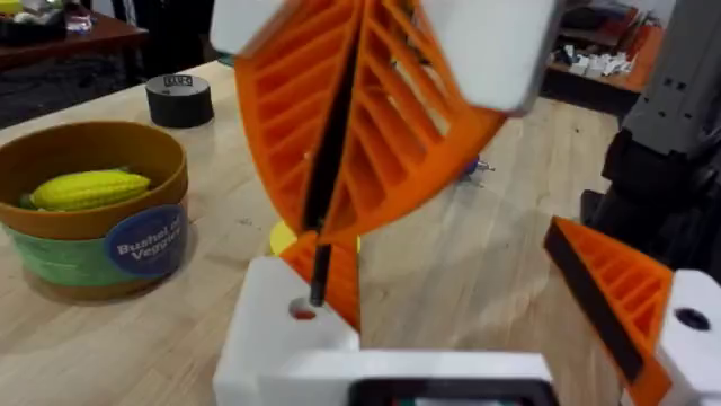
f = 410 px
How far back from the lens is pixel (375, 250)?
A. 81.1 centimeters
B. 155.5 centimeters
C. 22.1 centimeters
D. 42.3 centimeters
D.
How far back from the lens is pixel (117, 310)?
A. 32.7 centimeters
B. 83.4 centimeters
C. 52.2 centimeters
A.
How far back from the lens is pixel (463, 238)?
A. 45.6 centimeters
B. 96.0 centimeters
A.
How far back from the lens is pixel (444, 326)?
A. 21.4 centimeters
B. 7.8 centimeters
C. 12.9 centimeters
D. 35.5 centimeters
D.
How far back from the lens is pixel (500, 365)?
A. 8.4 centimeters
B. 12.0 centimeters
A.
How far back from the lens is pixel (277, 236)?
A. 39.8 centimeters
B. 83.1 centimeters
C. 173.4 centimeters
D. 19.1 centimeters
A.
